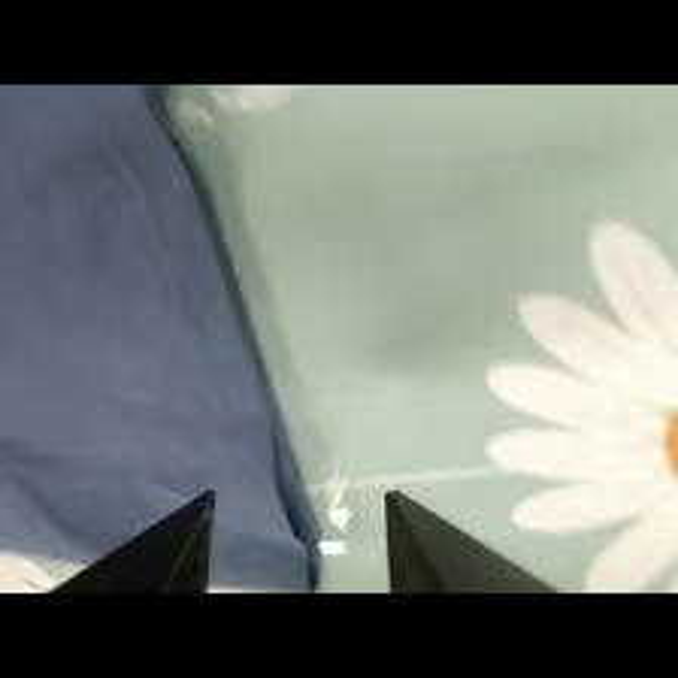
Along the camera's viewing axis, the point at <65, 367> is 9.7in out.
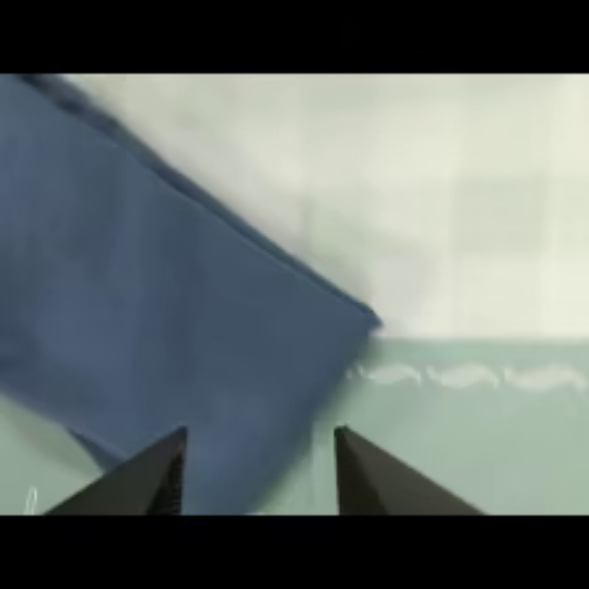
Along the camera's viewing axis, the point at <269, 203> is 12.8in out.
